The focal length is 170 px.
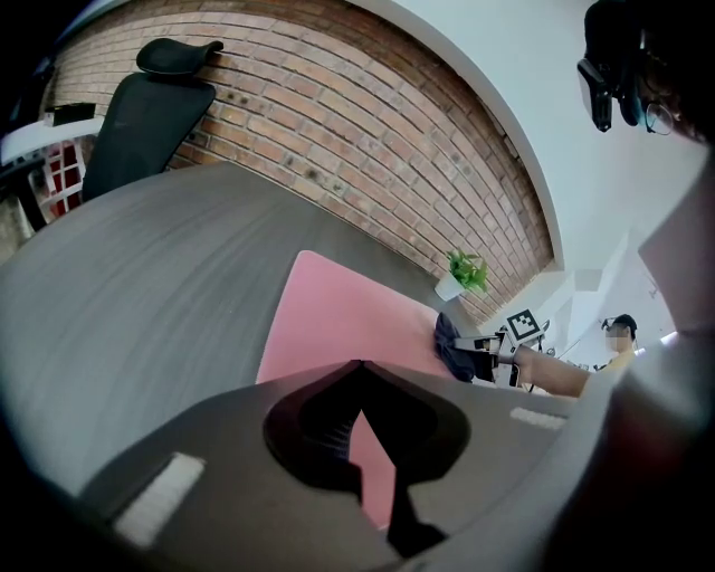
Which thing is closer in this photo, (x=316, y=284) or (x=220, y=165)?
(x=316, y=284)

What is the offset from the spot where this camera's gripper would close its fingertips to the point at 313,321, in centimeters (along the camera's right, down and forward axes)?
(-6.9, -0.1, 10.5)

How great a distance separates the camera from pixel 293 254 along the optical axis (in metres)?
0.293

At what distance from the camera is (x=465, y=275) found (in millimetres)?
579

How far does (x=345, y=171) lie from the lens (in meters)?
0.506

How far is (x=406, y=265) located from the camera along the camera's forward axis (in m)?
0.654

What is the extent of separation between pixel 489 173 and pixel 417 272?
52.4cm

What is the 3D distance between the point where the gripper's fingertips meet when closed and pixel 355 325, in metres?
0.147

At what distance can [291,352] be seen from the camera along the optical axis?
16.7 cm

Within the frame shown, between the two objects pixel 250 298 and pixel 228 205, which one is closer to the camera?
pixel 250 298

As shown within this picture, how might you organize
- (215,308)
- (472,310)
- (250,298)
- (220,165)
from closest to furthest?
(215,308) < (250,298) < (220,165) < (472,310)

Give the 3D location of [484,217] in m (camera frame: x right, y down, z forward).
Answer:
(0.565, -0.294, 0.634)

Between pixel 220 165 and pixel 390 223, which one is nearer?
pixel 220 165

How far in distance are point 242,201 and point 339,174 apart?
1.088 feet

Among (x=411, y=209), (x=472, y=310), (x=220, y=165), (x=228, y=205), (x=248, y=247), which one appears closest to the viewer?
(x=248, y=247)

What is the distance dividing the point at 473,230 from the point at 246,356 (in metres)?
0.884

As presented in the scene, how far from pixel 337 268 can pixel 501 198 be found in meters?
0.798

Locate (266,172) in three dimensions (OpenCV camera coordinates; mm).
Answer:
(-318, -375, 474)

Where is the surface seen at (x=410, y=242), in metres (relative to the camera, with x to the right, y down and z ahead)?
(0.218, -0.167, 0.692)

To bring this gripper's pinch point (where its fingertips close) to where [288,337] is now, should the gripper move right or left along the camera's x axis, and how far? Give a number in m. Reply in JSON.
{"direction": "left", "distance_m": 0.088}

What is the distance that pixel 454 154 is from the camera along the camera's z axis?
479 millimetres

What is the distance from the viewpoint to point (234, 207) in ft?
0.913

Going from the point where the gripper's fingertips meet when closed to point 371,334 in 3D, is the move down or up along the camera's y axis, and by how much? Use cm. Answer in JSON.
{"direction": "down", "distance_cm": 3.1}

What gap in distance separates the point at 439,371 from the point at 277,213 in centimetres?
49.4

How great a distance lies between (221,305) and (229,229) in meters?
0.154

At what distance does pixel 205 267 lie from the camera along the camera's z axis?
0.166 metres

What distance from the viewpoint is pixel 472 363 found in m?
0.303
